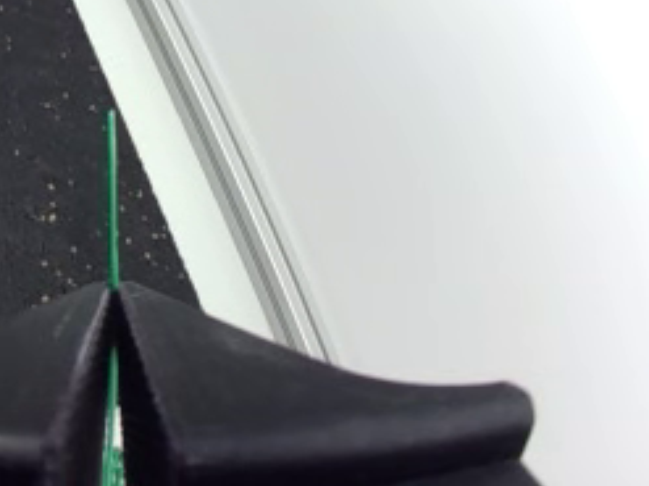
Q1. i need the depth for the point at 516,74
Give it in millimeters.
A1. 455 millimeters

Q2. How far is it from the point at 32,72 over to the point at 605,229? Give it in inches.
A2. 20.5 inches

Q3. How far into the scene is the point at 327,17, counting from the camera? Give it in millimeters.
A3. 533 millimeters

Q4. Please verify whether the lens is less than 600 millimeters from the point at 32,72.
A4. yes

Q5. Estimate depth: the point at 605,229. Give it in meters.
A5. 0.451 meters

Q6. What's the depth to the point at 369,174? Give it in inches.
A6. 22.3 inches

